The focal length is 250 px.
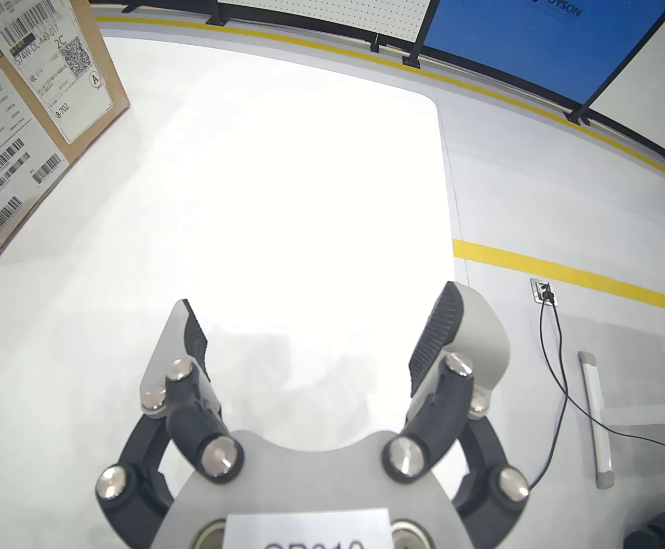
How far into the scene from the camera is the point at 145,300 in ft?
0.640

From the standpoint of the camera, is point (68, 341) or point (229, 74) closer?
point (68, 341)

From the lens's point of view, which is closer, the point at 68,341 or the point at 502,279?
the point at 68,341

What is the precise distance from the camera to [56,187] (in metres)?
0.225

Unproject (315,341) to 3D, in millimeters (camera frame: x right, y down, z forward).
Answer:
(-11, 55, 198)

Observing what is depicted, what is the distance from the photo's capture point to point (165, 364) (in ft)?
0.273

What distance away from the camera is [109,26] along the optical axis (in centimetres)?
157.0

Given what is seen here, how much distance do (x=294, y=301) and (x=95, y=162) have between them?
0.843ft

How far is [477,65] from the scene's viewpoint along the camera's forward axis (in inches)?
73.14

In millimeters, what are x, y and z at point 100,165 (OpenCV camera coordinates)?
(-235, -111, 243)

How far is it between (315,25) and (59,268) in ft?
7.982

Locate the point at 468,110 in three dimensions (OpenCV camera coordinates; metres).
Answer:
(0.987, -1.149, 1.696)

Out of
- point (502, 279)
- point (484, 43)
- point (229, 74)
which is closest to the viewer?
point (229, 74)

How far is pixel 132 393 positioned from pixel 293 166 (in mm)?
247

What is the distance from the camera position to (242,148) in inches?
10.93

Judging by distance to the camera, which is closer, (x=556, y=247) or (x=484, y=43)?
(x=556, y=247)

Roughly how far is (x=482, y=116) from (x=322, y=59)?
120.0 centimetres

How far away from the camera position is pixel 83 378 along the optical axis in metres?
0.167

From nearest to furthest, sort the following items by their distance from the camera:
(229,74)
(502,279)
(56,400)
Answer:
(56,400) < (229,74) < (502,279)

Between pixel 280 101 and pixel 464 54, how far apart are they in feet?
7.738

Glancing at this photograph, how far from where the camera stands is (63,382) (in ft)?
0.535

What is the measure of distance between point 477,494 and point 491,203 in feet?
5.116

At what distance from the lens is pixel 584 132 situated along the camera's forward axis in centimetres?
190.8
